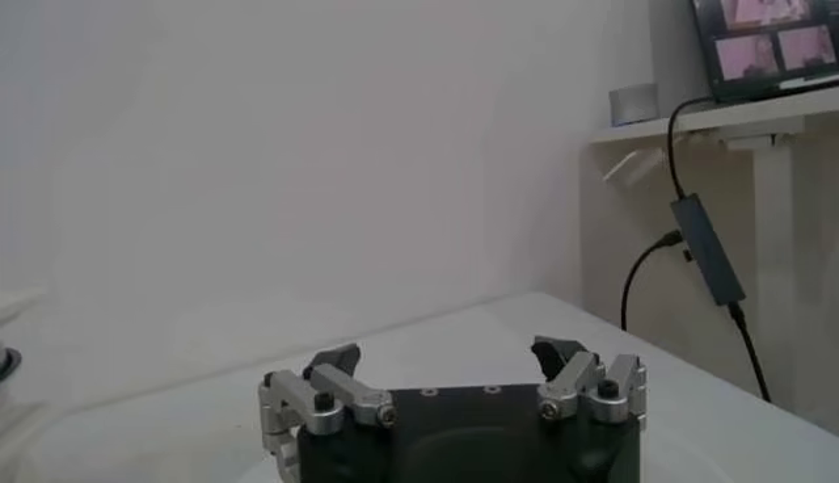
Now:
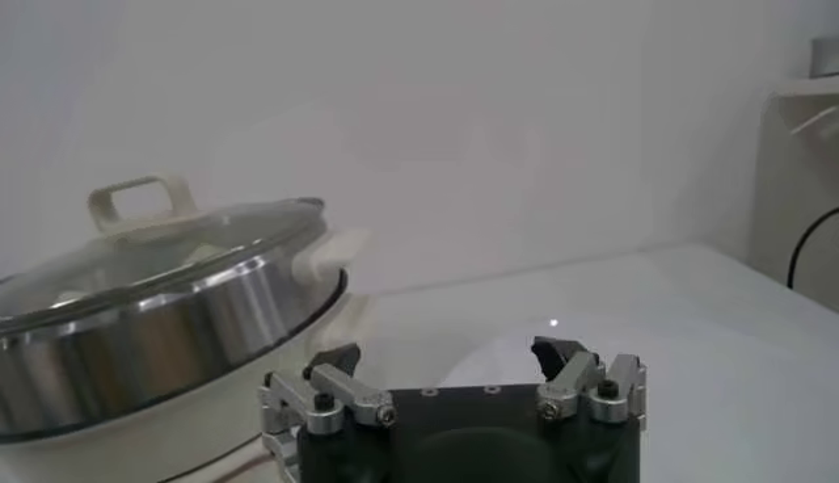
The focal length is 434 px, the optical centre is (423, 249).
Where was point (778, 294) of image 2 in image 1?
[617, 337]
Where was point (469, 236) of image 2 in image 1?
[288, 298]
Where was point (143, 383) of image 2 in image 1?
out of view
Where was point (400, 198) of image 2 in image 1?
[193, 253]
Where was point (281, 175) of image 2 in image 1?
[5, 224]
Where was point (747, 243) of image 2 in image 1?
[582, 288]
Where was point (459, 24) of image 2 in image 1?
[261, 45]
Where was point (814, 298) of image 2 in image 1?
[643, 338]
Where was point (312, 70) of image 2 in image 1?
[56, 83]
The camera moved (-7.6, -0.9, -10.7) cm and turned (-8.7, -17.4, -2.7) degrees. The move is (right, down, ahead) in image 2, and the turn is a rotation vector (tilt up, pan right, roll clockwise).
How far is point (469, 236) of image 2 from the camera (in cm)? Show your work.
Match in image 1: (288, 298)
Lens distortion: small
With the camera's turn undone = (288, 298) rotated by (8.7, 17.4, 2.7) degrees = (424, 228)
Shift in x = 424 − 469 = -45 px
Pixels from centre = 424 − 423 = 1 px
Depth = (focal length × move right − pixels from centre × move ahead) / shift = (434 × (-7.6) − 1 × (-10.7)) / (-45) = (-3298.4 − (-10.7)) / (-45) = -3287.7 / (-45) = 73.1 cm
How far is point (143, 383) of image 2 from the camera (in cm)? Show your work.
Match in image 1: out of view, so can't triangulate
Estimated depth ≈ 28.0 cm
